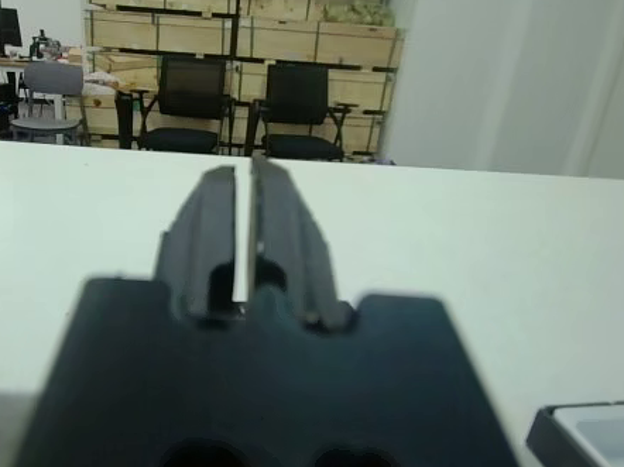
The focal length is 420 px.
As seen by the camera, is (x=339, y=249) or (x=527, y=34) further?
(x=527, y=34)

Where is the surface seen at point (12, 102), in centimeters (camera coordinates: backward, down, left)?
(-277.5, -99.4, 225.7)

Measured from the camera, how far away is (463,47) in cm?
245.1

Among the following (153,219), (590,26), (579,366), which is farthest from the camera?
(590,26)

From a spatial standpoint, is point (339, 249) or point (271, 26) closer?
point (339, 249)

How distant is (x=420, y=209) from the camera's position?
1.688 feet

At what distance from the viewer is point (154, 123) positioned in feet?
7.92

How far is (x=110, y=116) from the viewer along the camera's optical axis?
7.600 feet

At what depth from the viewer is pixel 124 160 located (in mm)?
551

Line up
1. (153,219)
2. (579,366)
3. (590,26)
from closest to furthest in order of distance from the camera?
1. (579,366)
2. (153,219)
3. (590,26)

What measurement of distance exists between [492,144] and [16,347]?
2701 millimetres

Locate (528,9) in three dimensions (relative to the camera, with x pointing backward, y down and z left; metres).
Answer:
(-2.355, -1.188, -1.130)

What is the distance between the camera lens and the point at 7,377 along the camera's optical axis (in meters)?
0.18

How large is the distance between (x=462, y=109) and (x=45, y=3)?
313.0cm

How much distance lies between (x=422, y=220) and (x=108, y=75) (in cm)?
254.8

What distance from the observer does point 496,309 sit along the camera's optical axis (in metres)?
0.32

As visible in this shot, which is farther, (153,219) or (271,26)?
(271,26)

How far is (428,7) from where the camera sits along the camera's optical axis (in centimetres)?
241.2

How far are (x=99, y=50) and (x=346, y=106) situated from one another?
162.6 cm

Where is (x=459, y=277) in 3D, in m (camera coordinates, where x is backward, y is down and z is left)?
(-0.359, 0.034, -0.115)

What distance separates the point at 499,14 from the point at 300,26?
108.4 cm

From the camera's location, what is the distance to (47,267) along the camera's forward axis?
270mm

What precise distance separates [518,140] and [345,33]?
3.863 feet
